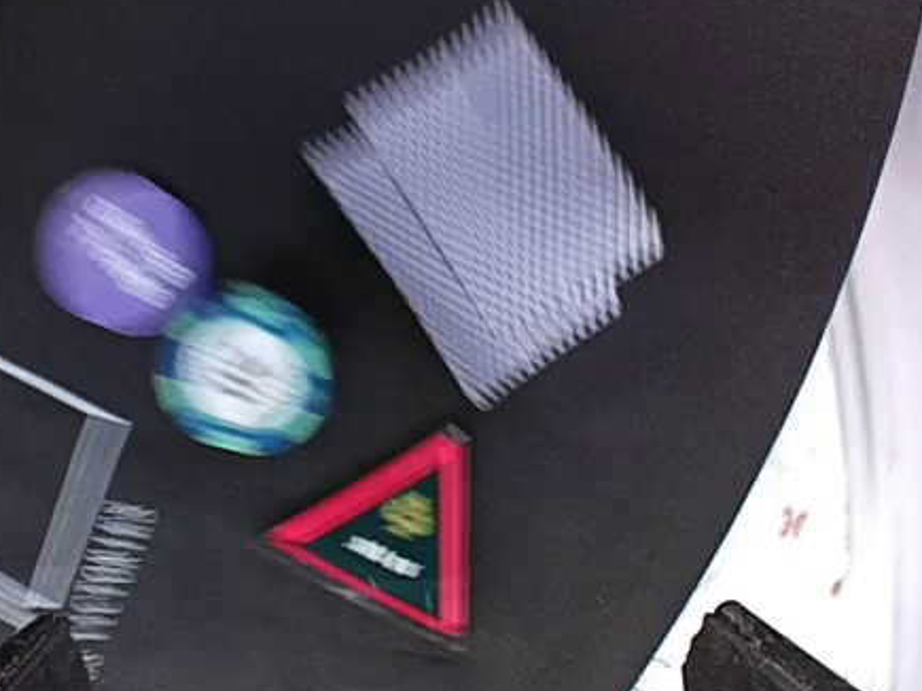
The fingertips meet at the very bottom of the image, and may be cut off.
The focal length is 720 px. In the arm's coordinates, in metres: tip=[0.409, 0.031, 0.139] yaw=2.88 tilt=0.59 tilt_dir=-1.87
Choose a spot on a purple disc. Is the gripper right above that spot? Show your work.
Purple disc: pixel (123, 253)
Where the gripper would land: (380, 525)
Offset right in the picture ~ -0.079 m
Offset up in the picture ~ 0.085 m
Picture right, in the arm's axes = (cos(yaw), sin(yaw)) = (cos(2.88), sin(2.88)) = (-0.966, 0.259)
Picture up, in the arm's axes = (-sin(yaw), cos(yaw)) = (-0.259, -0.966)
Move = offset right * picture right + offset up * picture up = -0.079 * (-0.966, 0.259) + 0.085 * (-0.259, -0.966) = (0.054, -0.103) m
Goal = tip + move = (0.409, 0.031) + (0.054, -0.103) = (0.463, -0.072) m
Distance to move = sqrt(0.054**2 + (-0.103)**2) = 0.116 m
Lined up (within 0.02 m)? 0.116 >= 0.02, so no
